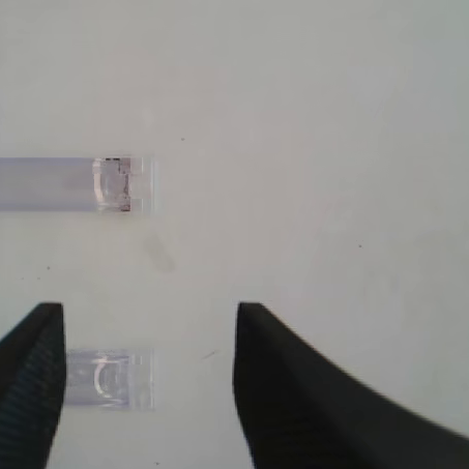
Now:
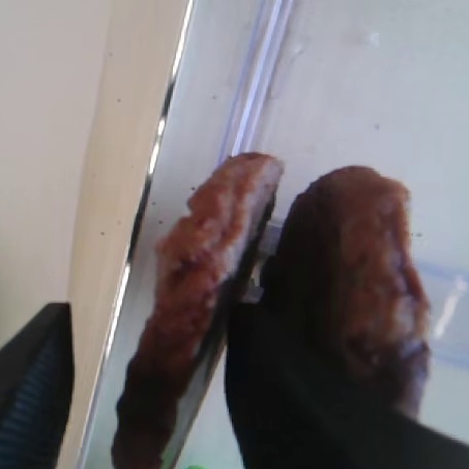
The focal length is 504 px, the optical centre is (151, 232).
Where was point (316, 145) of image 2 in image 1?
out of view
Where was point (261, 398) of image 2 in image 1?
on the gripper
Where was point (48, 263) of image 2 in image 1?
out of view
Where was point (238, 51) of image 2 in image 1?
out of view
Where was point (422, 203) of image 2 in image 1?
out of view
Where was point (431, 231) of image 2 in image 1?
out of view
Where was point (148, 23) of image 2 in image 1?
out of view
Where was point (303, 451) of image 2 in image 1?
on the gripper
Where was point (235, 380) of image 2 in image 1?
on the gripper
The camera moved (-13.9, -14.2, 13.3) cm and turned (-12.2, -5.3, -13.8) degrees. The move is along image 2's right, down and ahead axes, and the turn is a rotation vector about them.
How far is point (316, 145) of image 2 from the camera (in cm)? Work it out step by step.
In image 1: out of view, so can't triangulate
Estimated depth ≈ 17.2 cm
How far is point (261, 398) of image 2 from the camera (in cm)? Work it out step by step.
In image 1: it moves with the camera, so can't triangulate
Estimated depth ≈ 9.3 cm
